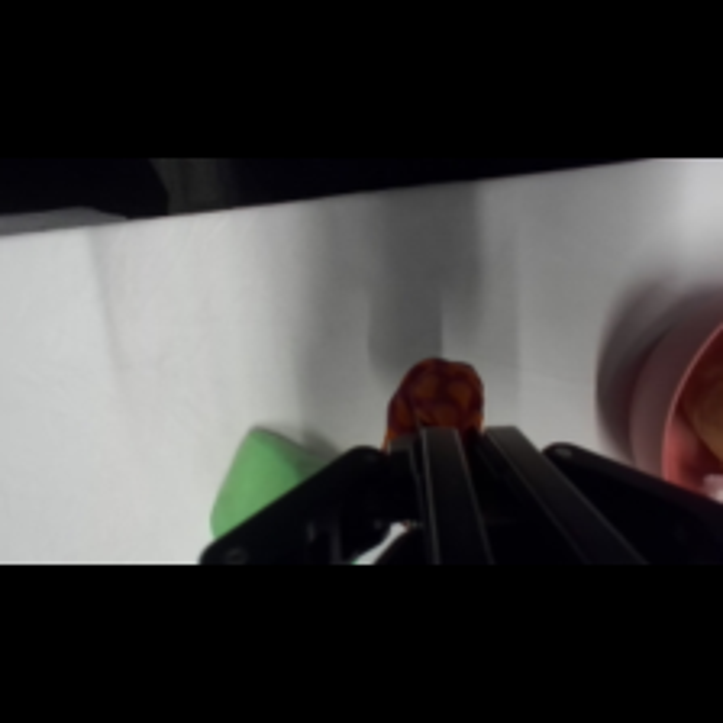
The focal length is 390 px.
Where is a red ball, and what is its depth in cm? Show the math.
Position in the image: (437, 398)
Opposite edges: (387, 406), (482, 387)
Span in the image = sqrt((482 - 387)^2 + (406 - 387)^2) = 97 px
Physical span: about 3.7 cm
Depth = focal length * physical span / span in the image = 390 * 3.7 / 97 = 14.9 cm
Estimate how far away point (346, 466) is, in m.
0.107
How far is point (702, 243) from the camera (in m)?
0.234
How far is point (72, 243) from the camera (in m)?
0.234
